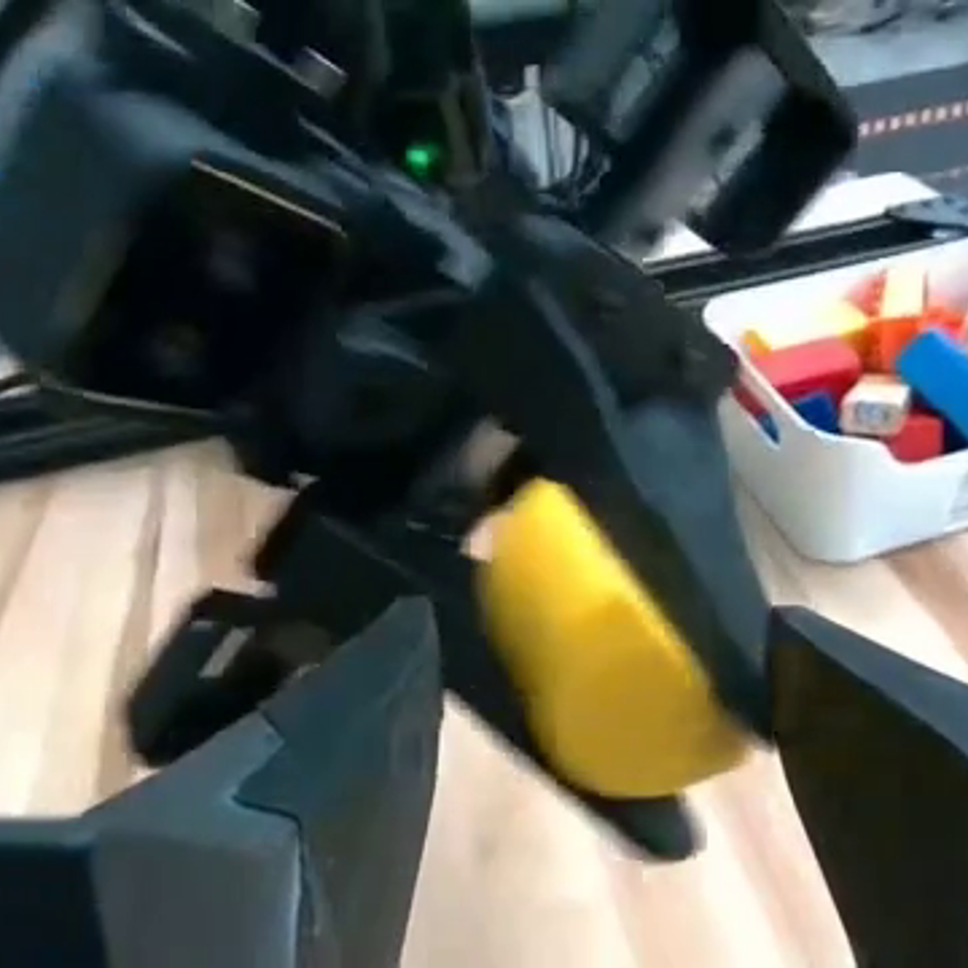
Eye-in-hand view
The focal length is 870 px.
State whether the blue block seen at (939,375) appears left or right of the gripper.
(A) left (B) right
(B) right
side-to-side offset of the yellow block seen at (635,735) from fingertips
0.3 cm right.
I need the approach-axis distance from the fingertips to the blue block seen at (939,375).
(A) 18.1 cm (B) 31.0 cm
(B) 31.0 cm
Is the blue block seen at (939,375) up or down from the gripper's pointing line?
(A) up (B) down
(B) down
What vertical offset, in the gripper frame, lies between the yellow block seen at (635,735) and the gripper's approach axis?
1.3 cm down.
